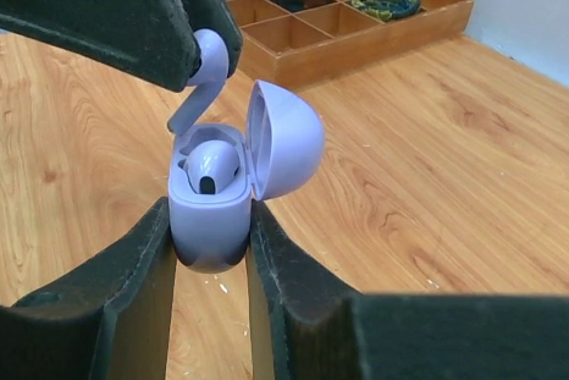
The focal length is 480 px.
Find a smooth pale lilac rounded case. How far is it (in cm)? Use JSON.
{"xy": [281, 146], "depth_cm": 10.8}
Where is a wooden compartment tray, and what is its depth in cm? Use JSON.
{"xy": [332, 48], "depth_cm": 55.3}
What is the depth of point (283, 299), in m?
0.075
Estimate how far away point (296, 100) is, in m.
0.119
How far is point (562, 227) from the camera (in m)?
0.387
